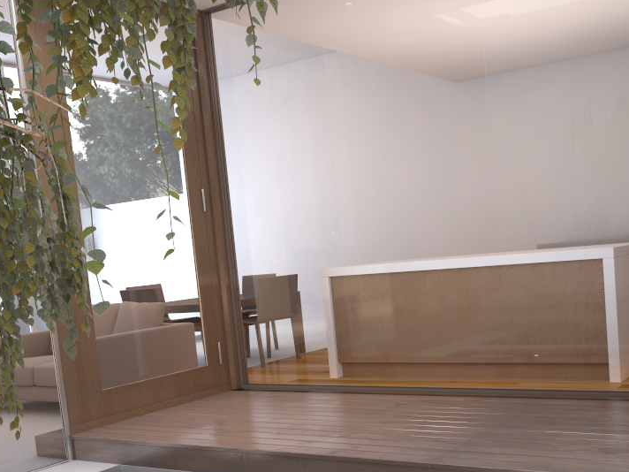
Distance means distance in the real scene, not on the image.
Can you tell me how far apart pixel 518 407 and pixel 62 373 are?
2.45 m

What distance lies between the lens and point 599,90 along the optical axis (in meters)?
3.47

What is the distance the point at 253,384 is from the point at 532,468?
2846mm

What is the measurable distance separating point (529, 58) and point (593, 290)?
1.23 m

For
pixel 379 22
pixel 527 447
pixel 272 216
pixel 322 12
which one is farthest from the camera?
pixel 272 216

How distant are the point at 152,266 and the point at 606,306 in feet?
9.03

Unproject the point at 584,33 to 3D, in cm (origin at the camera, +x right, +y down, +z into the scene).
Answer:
(126, -100, 352)

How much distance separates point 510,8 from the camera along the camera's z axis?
149 inches

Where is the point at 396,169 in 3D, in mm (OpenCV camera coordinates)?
(445, -382, 4312)

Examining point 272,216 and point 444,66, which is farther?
point 272,216

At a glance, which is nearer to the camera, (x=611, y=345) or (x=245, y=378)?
(x=611, y=345)

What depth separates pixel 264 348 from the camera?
16.7 ft

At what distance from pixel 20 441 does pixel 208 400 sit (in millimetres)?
1046

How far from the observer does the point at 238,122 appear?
5.13 metres

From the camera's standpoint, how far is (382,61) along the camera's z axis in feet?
14.3

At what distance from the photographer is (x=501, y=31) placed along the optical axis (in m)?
3.83

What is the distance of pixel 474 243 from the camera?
397 centimetres

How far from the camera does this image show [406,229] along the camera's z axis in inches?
168

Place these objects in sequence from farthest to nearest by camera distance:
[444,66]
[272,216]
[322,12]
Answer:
[272,216] > [322,12] > [444,66]

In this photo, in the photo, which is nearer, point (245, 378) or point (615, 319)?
point (615, 319)

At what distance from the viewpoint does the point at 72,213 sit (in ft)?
5.76

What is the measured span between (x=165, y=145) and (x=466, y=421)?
8.77 feet

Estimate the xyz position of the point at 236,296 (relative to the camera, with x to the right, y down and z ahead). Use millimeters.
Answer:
(-494, 406, 5231)
